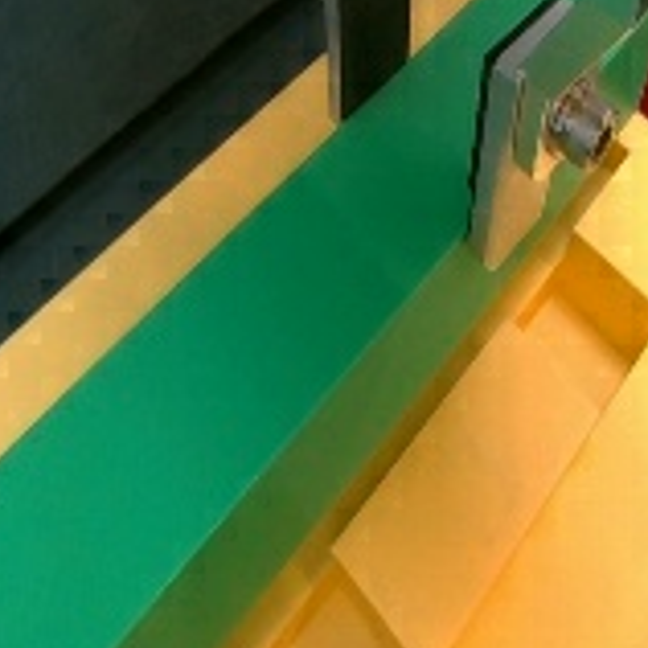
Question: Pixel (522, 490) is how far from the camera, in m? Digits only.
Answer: 0.163

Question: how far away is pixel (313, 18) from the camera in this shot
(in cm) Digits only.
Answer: 31.2

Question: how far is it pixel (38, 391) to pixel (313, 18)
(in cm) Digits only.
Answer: 19.4

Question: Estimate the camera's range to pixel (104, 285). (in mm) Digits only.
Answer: 195

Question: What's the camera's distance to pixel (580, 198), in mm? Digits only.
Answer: 200

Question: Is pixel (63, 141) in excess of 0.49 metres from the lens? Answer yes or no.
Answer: no

